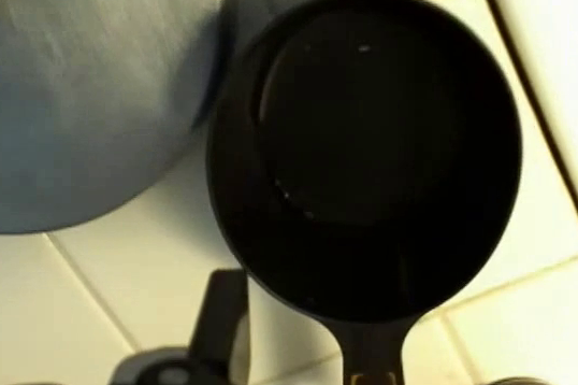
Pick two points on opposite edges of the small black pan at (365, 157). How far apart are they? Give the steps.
Real size: about 8.7 cm
Edge pixels: (209, 151), (483, 263)
Apparent size = sqrt((483 - 209)^2 + (263 - 151)^2) = 296 px
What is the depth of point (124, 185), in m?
0.24
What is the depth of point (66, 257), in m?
0.29
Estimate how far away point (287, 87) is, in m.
0.26
